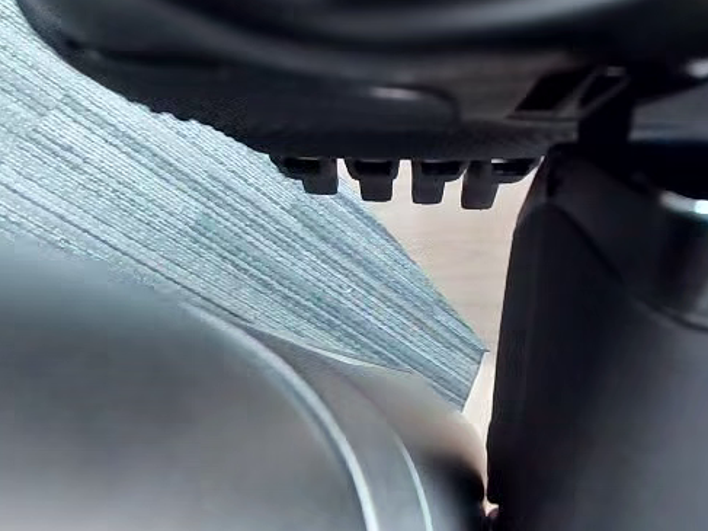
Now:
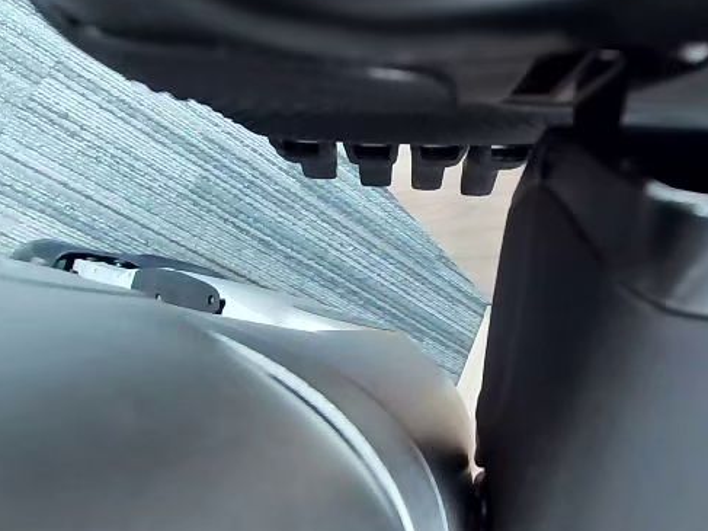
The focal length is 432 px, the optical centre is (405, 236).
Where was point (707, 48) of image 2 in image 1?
moved
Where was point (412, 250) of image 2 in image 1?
[410, 294]
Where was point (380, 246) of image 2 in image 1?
[378, 289]
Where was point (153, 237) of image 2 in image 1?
[148, 274]
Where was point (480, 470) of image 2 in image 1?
on the gripper
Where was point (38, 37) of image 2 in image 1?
[48, 70]
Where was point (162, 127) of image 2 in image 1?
[166, 163]
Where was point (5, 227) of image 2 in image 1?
out of view
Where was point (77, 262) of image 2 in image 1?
hidden
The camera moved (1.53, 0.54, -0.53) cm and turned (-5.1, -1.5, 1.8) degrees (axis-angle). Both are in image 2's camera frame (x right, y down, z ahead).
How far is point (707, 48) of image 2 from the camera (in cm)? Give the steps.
In image 1: it moved, so can't triangulate
Depth ≈ 4.2 cm
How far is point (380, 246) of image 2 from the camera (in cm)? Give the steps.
In image 1: (378, 289)
Lens distortion: small
Without the rotation = (378, 289) rotated by (5.1, 1.5, -1.8) degrees = (391, 251)
Disparity in x = 391 - 380 = 11 px
Pixels from centre = 391 - 405 = -14 px
Depth = (focal length * move right - pixels from centre * move ahead) / disparity = (432 * 1.53 - (-14) * (-0.53)) / 11 = (660.96 - 7.42) / 11 = 653.54 / 11 = 59.4 cm
